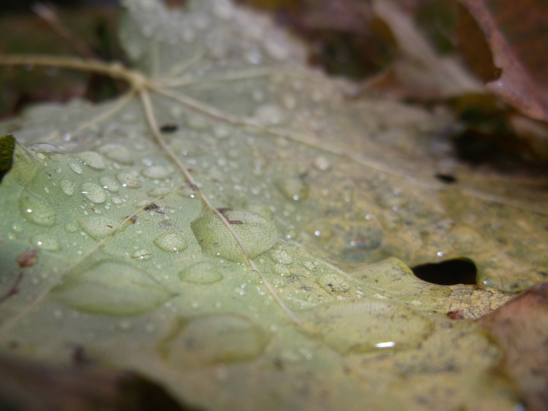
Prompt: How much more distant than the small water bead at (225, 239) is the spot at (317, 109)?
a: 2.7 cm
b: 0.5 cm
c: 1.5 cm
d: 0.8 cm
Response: a: 2.7 cm

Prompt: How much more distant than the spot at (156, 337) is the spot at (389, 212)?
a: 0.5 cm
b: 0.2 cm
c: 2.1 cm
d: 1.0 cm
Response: c: 2.1 cm

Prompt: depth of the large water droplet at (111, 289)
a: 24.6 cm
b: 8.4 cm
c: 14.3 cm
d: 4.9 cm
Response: d: 4.9 cm

